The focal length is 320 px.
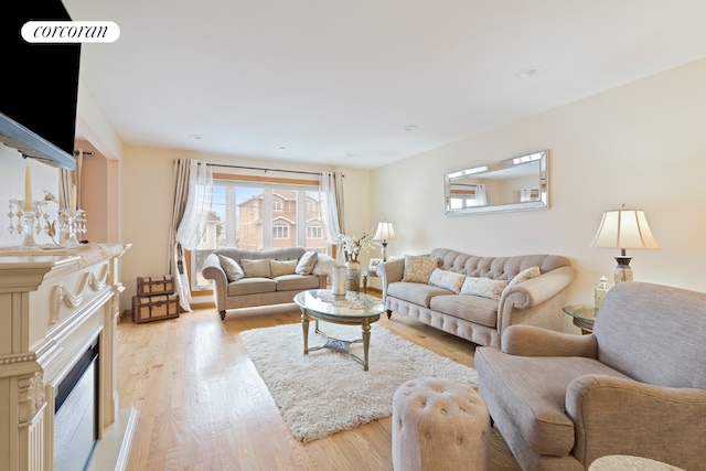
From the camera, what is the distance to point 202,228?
5.06 meters

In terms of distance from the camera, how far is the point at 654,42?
216cm

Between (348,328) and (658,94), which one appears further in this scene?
(348,328)

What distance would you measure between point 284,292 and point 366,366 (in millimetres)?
2230

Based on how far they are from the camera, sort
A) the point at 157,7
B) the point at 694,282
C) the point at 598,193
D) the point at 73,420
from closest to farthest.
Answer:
the point at 73,420 < the point at 157,7 < the point at 694,282 < the point at 598,193

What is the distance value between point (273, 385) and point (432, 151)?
13.0 feet

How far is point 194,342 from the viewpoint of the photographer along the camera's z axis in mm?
3449

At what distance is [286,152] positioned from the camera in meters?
5.09

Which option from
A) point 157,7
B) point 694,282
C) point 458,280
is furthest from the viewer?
point 458,280

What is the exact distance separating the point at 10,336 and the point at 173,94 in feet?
8.85

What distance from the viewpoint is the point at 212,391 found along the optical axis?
2.40m

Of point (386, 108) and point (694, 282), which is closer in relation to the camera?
point (694, 282)

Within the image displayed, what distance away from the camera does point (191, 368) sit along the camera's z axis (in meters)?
2.79

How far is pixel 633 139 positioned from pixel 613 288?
5.49 feet

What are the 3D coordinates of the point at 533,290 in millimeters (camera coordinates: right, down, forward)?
(1521, 465, 2693)

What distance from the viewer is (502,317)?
2824mm

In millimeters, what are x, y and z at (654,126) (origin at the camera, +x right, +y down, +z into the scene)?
(2483, -899, 2629)

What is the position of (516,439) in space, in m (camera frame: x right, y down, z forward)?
(0.73, 0.90, 1.42)

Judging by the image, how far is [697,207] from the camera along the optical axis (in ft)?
7.94

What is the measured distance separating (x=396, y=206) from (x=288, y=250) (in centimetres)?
208

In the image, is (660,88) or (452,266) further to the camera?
(452,266)

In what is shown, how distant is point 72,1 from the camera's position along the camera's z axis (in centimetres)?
176

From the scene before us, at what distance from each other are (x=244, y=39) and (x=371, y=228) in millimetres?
4686
